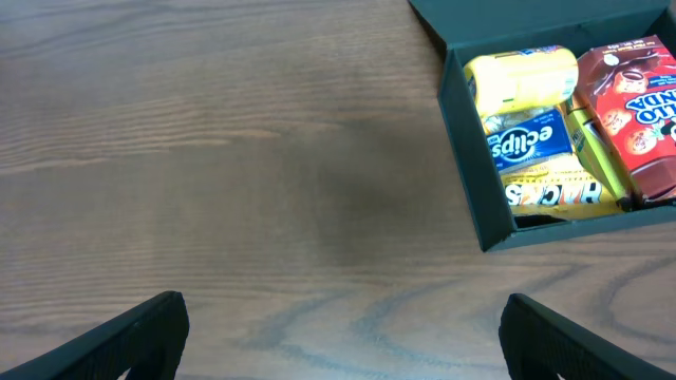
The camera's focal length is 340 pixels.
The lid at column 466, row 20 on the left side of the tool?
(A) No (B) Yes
(A) No
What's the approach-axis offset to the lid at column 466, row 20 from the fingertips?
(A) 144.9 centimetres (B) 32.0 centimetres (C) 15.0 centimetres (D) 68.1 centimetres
(B) 32.0 centimetres
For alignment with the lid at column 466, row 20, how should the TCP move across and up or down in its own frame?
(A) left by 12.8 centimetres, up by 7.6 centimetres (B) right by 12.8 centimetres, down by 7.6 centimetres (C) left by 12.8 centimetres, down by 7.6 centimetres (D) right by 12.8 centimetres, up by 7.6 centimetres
(D) right by 12.8 centimetres, up by 7.6 centimetres
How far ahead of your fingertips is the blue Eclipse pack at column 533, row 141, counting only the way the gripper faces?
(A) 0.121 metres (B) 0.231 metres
(B) 0.231 metres
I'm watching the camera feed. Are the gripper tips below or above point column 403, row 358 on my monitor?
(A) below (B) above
(B) above
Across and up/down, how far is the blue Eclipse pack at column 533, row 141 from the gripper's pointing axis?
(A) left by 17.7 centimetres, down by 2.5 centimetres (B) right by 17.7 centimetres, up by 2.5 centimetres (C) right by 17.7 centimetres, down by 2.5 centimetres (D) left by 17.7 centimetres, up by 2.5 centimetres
(C) right by 17.7 centimetres, down by 2.5 centimetres
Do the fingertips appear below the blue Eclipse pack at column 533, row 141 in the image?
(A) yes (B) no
(A) yes
